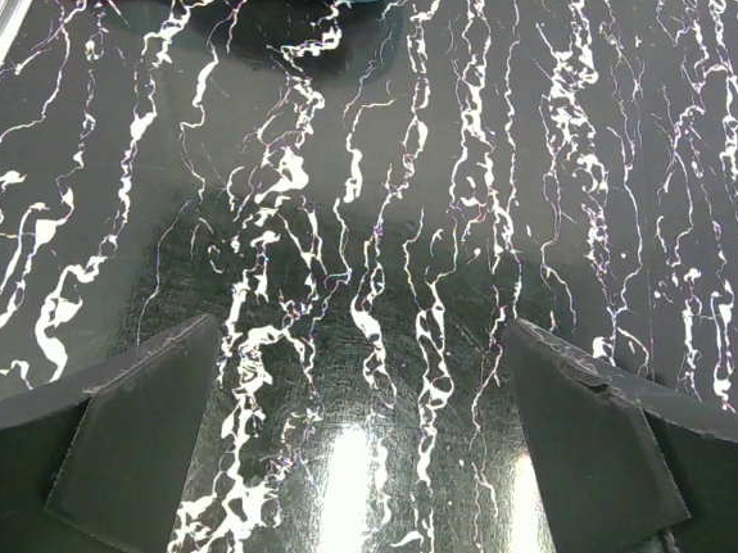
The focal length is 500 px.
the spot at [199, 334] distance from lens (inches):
5.2
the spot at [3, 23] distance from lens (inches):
15.4
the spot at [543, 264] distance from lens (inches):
17.8
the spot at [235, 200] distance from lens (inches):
15.7
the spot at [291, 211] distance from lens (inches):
16.0
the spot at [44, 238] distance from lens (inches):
13.9
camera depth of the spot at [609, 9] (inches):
22.9
